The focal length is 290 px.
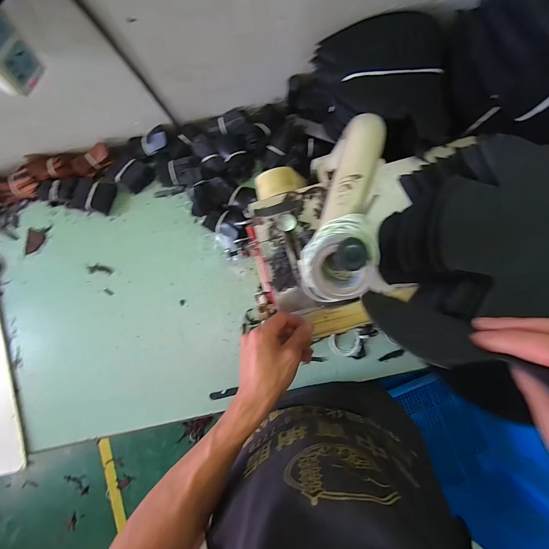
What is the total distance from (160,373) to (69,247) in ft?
1.009

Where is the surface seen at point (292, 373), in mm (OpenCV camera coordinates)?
(21, 116, 333)

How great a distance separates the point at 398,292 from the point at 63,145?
630mm

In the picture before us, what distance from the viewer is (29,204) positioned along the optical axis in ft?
1.867

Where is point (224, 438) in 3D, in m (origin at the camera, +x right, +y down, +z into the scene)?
(-0.053, 0.175, 0.303)

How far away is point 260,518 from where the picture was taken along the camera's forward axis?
23.3 cm

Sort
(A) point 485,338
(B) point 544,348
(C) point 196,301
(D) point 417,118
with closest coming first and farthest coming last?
(B) point 544,348 → (A) point 485,338 → (D) point 417,118 → (C) point 196,301

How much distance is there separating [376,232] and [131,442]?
1.458 metres

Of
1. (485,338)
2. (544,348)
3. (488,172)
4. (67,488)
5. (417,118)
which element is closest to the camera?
(544,348)

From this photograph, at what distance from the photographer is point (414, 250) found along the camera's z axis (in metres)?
0.344

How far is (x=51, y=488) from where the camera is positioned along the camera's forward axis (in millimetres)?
1389

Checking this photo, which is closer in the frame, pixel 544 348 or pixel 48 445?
pixel 544 348

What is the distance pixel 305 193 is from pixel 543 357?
316 millimetres

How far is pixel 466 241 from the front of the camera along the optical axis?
31.5cm

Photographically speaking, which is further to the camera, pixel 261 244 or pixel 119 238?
pixel 119 238

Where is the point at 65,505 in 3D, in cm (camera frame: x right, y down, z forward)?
(-102.1, 112.6, 139.1)

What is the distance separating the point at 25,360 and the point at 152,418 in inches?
10.69

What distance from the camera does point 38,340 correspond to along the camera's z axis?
56.3 centimetres

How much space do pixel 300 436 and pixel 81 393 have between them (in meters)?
0.503

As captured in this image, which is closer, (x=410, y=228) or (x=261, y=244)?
(x=410, y=228)

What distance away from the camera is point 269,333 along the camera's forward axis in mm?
340

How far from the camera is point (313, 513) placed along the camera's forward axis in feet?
0.728

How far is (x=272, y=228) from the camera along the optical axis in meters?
0.412
